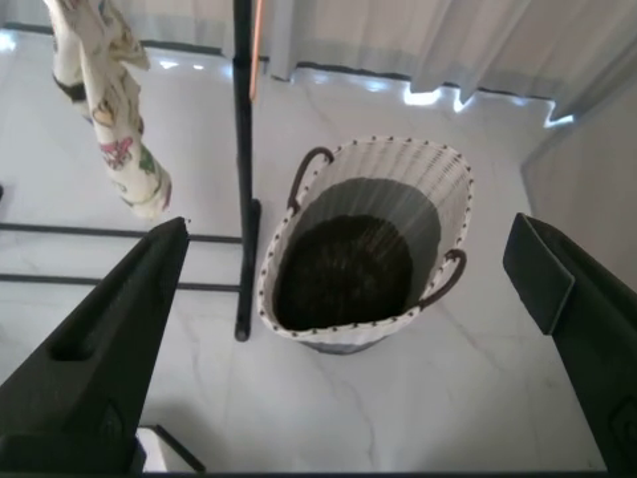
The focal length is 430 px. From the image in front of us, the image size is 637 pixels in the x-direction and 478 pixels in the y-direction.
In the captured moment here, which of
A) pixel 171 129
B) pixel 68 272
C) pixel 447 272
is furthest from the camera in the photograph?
pixel 171 129

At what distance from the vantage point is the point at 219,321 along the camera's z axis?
1137 millimetres

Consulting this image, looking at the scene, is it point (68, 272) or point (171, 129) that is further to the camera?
point (171, 129)

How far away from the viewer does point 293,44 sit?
4.408 ft

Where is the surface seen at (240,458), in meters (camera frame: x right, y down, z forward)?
(-0.184, 0.523, 1.016)

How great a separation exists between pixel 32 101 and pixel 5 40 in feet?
0.88

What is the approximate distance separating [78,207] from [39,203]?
10.7 centimetres

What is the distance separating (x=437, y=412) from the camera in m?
1.12

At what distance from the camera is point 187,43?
144.5cm

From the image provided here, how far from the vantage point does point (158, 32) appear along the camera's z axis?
1416mm

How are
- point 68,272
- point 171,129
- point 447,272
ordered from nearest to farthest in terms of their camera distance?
1. point 447,272
2. point 68,272
3. point 171,129

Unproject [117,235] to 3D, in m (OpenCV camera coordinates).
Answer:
(-0.556, -0.009, 1.183)

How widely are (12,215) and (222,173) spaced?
58.3 cm

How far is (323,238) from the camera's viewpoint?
117.1 cm

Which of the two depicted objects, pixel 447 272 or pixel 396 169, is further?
pixel 396 169

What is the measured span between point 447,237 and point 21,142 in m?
1.23

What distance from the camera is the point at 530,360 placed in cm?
120.7

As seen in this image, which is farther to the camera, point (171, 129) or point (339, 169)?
point (171, 129)

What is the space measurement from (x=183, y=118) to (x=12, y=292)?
68.9 centimetres

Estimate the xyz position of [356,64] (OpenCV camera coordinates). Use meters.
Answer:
(0.132, -0.607, 1.494)

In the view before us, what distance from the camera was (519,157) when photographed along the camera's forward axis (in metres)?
1.51

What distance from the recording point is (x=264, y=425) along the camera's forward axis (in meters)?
1.05

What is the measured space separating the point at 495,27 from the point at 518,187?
20.25 inches
